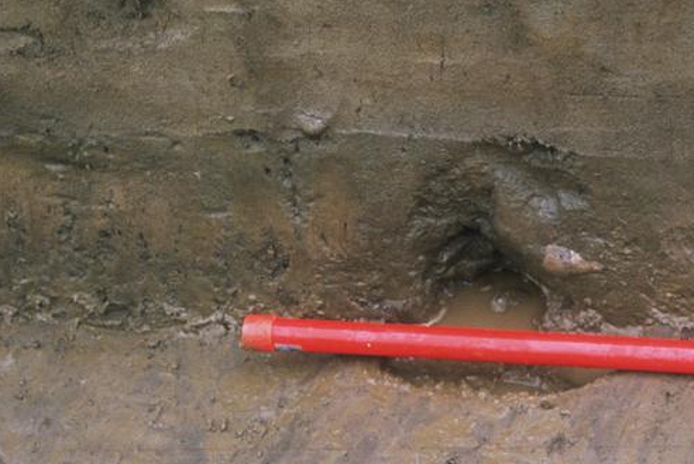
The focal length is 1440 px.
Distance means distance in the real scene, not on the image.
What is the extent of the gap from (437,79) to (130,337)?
3.01ft

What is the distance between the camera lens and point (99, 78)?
3.08 m

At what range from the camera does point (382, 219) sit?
305 centimetres

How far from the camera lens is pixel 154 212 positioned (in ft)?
10.4

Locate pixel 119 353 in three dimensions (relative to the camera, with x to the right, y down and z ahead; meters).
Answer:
(-0.49, 0.26, 3.23)

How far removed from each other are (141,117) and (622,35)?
3.37 feet

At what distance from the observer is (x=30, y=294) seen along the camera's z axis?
333 centimetres

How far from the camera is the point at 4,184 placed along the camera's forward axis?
3251mm

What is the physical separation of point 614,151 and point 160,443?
1096 millimetres

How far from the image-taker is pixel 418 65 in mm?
2880

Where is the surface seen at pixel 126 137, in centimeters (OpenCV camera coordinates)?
(-46, -20, 312)

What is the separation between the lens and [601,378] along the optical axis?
292 cm

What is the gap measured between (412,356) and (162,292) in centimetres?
60

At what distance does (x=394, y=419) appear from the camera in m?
2.94

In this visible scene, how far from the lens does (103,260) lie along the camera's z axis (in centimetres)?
326

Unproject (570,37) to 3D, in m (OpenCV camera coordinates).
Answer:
(0.44, -0.38, 2.78)

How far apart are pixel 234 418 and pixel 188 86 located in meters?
0.69

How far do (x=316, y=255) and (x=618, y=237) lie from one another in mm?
647
